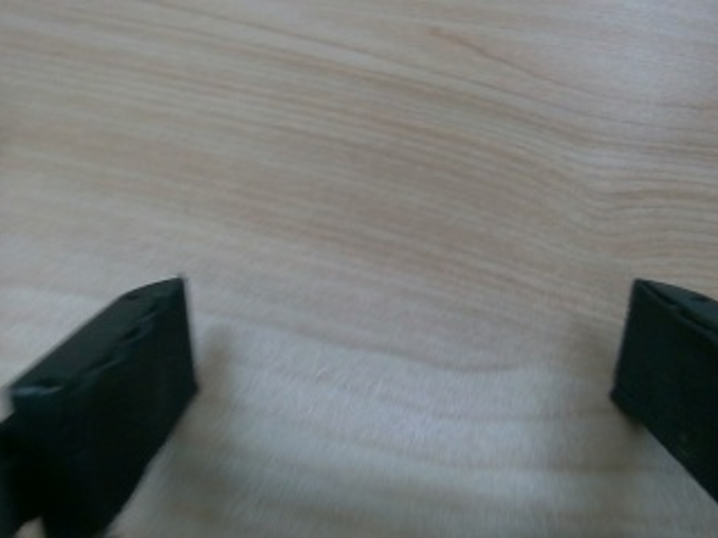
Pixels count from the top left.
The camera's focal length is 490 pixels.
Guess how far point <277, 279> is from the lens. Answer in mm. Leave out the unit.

110

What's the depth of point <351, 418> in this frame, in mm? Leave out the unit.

97

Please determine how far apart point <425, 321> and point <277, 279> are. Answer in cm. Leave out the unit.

3.4

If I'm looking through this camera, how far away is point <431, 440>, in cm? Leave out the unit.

9.5

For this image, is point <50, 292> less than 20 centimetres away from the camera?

yes

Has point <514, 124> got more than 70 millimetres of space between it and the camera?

yes

